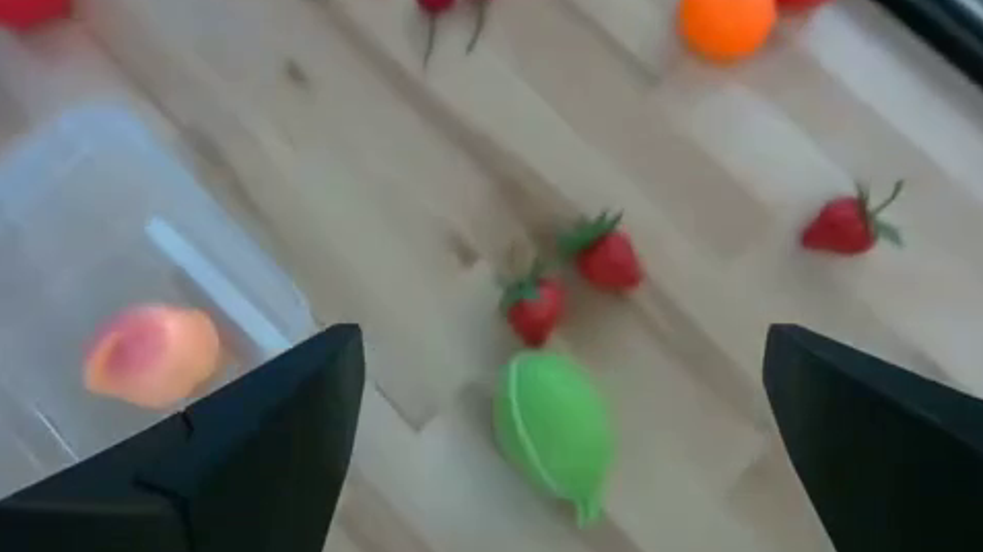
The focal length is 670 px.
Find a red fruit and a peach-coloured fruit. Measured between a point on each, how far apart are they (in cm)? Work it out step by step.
Red fruit: at (845, 229), depth ≈ 33.9 cm
Peach-coloured fruit: at (155, 353), depth ≈ 31.2 cm
Difference in the image plane ≈ 34.1 cm
Depth difference = 33.9 − 31.2 = 2.7 cm
Straight-line distance = √(difference in the image plane² + depth difference²) = √(34.1² + 2.7²) = 34.2 cm
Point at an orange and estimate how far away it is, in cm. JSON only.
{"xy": [726, 1], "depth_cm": 35.8}
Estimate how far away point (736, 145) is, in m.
0.375
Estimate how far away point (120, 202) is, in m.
0.374
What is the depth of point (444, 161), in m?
0.376
